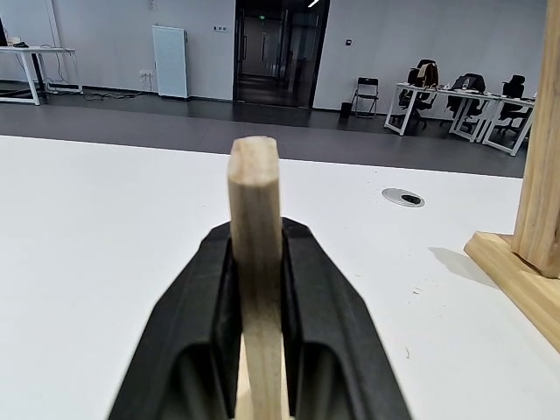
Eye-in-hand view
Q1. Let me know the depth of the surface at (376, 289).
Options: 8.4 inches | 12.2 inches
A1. 8.4 inches

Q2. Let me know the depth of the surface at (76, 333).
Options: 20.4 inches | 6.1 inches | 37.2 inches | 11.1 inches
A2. 6.1 inches

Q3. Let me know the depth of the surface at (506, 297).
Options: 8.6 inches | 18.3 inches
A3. 8.6 inches

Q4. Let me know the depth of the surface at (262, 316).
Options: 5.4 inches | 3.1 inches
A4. 3.1 inches

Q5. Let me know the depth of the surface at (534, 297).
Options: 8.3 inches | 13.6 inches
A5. 8.3 inches

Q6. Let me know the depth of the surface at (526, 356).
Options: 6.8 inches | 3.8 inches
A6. 6.8 inches

